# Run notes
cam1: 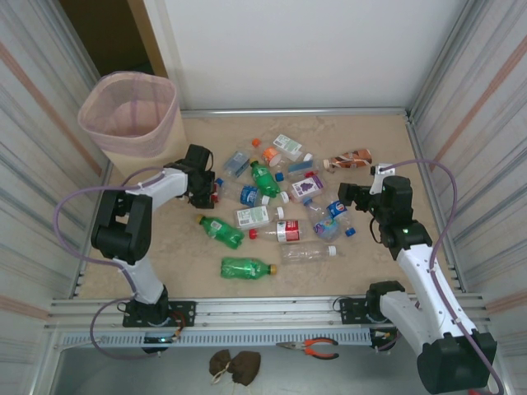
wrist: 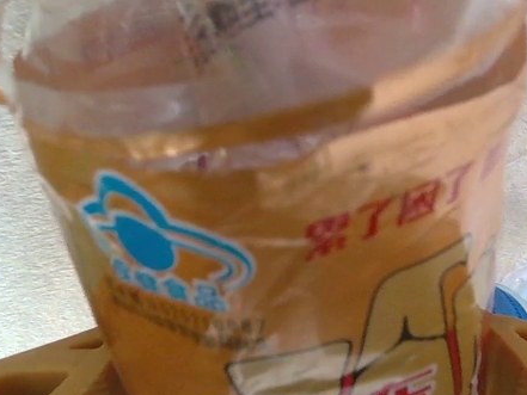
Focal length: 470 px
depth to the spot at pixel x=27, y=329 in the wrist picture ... 108mm.
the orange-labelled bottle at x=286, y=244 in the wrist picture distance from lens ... 52mm.
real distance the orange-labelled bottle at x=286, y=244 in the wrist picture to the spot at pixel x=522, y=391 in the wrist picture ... 51mm.
